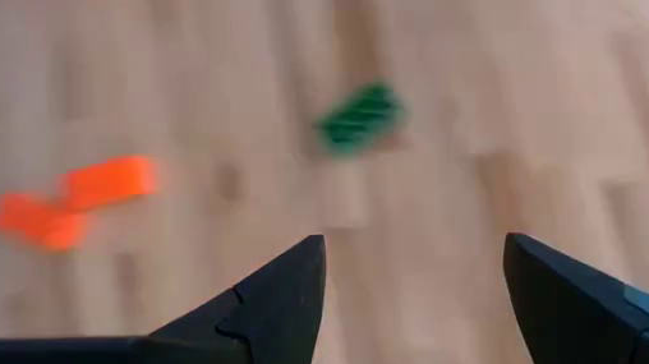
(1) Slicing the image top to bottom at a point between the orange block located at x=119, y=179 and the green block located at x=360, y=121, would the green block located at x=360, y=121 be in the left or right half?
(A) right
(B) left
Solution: (A) right
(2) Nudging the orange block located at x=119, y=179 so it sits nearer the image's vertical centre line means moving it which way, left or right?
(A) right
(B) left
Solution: (A) right
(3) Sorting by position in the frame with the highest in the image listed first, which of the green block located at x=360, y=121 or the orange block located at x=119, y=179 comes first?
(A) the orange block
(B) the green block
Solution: (B) the green block
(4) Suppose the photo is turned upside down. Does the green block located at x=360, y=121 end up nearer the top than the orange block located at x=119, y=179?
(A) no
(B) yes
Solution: (A) no
